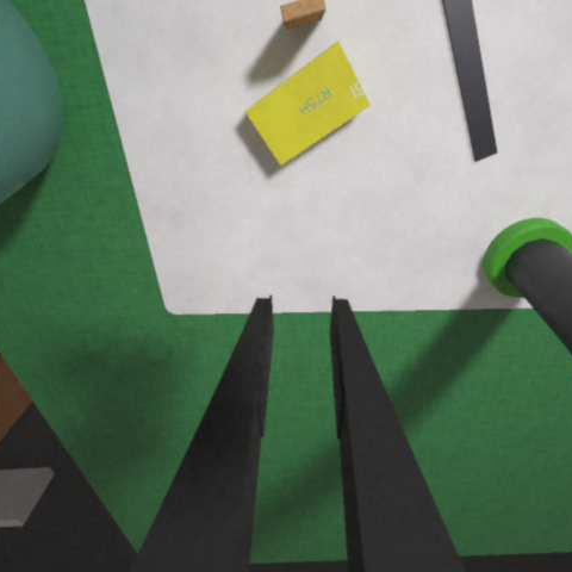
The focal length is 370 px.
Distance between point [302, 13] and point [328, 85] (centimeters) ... 6.3
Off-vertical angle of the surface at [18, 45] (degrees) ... 8
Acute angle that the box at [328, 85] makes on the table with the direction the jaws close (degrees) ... 33
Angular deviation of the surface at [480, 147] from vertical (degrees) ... 89
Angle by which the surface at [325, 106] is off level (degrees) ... 0
